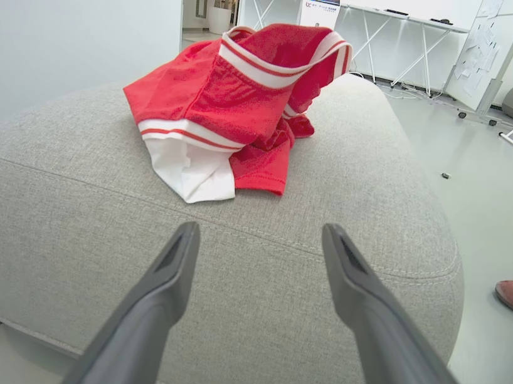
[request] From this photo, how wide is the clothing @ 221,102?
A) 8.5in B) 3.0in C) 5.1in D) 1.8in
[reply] C
